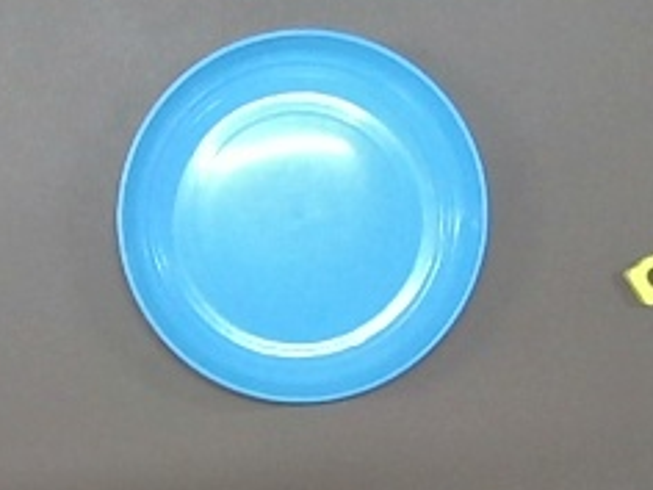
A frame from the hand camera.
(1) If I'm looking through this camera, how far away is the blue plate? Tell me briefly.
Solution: It's 59 cm away.
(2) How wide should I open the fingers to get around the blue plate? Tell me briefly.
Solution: Looks like 20 cm.
